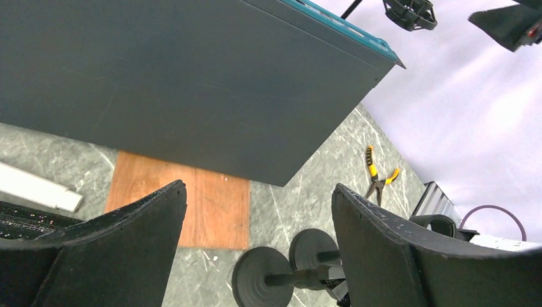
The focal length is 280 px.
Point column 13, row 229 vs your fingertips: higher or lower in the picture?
lower

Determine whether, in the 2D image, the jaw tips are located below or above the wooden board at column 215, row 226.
above

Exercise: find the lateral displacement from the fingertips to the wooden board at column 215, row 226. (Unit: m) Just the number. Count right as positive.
-0.083

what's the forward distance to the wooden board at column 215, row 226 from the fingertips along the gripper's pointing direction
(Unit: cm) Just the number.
11.0

